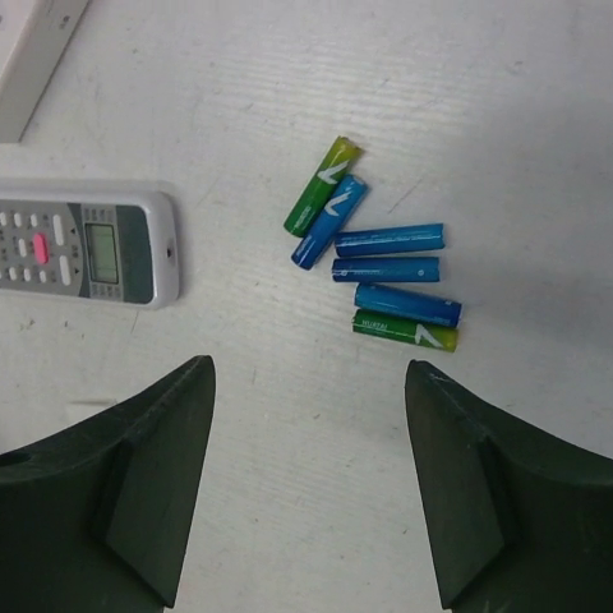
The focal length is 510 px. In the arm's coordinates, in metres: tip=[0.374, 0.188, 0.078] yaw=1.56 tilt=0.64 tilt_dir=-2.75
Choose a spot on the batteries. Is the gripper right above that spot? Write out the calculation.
Batteries: pixel (382, 262)
Spot straight below the gripper: (354, 307)
Error right in the picture ≈ 0.011 m
Error up in the picture ≈ 0.020 m
Picture right, in the arm's axes = (cos(yaw), sin(yaw)) = (cos(1.56), sin(1.56)) = (0.011, 1.000)
Picture up, in the arm's axes = (-sin(yaw), cos(yaw)) = (-1.000, 0.011)
Move = error right * picture right + error up * picture up = 0.011 * (0.011, 1.000) + 0.020 * (-1.000, 0.011) = (-0.020, 0.011) m
Goal = tip + move = (0.374, 0.188) + (-0.020, 0.011) = (0.354, 0.199) m
Length of the move = sqrt((-0.020)^2 + 0.011^2) = 0.023 m
Lined up (within 0.02 m)? 0.023 >= 0.02, so no
